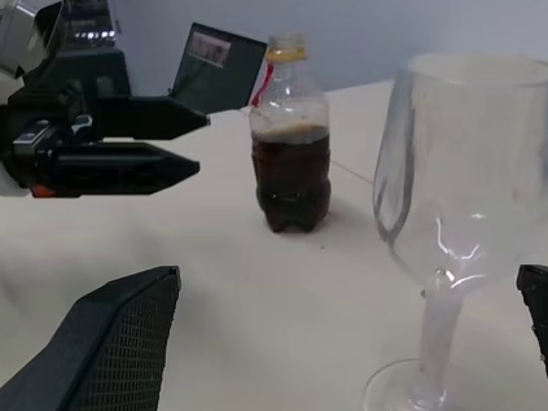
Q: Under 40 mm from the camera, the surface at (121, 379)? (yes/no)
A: no
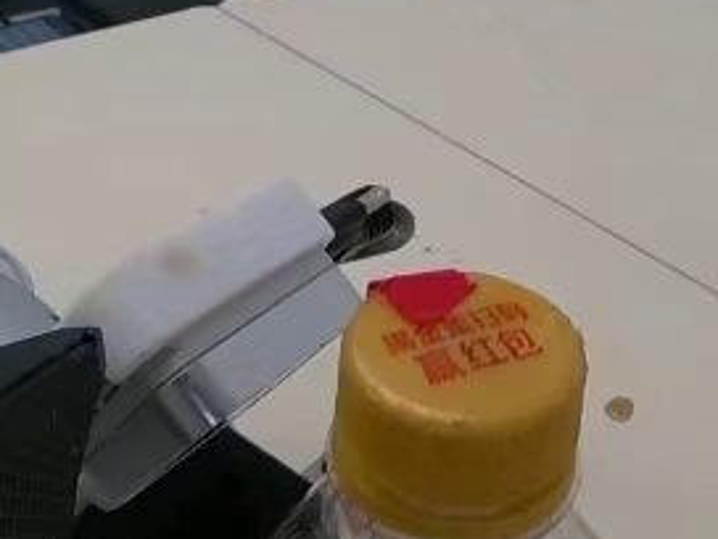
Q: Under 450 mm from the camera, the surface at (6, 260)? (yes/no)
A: yes
